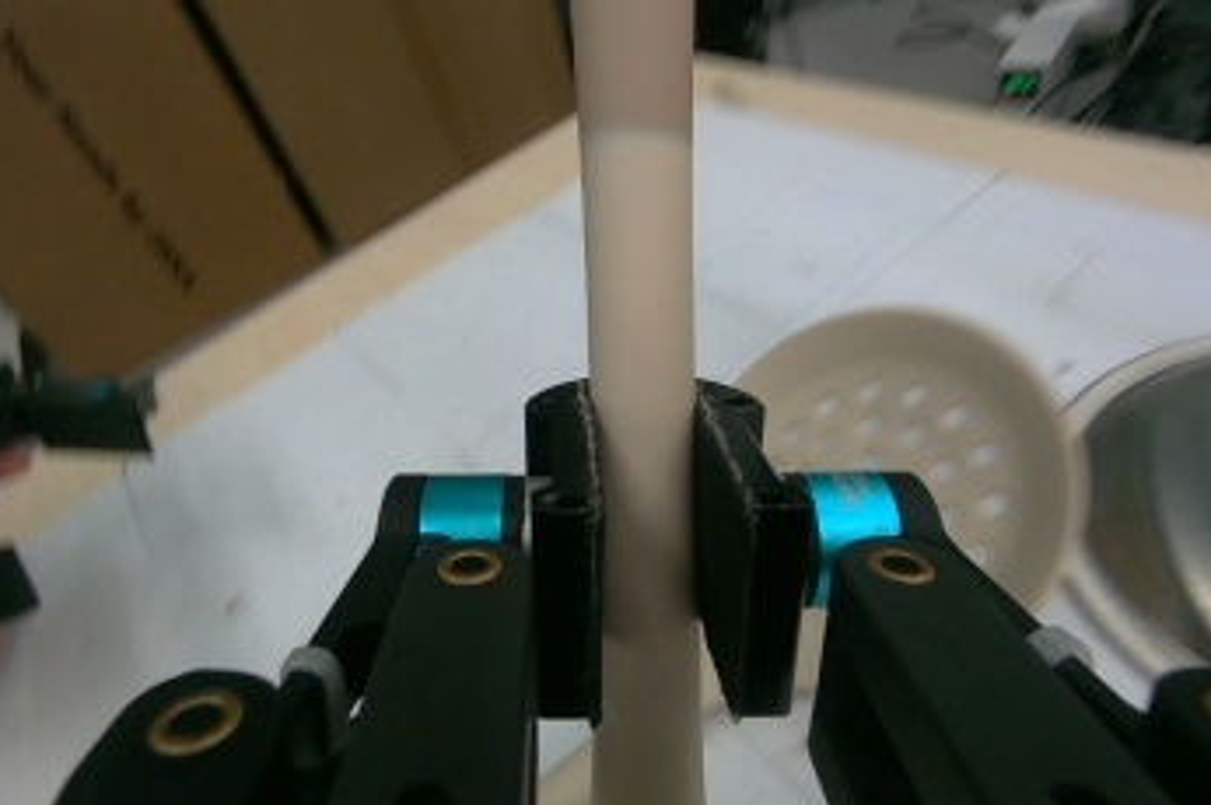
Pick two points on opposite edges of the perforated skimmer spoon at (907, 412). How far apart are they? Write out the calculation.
Physical size: about 8.4 cm
Opposite edges: (785, 344), (1069, 503)
Size in pixels = sqrt((1069 - 785)^2 + (503 - 344)^2) = 325 px
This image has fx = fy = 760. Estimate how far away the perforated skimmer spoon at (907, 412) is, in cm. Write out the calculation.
Distance = focal length * physical size / size in pixels = 760 * 8.4 / 325 = 19.6 cm
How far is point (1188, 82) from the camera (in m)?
1.192
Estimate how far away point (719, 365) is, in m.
0.295
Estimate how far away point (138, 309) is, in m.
1.672
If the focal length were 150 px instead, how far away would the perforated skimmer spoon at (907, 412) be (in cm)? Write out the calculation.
Distance = focal length * physical size / size in pixels = 150 * 8.4 / 325 = 3.9 cm
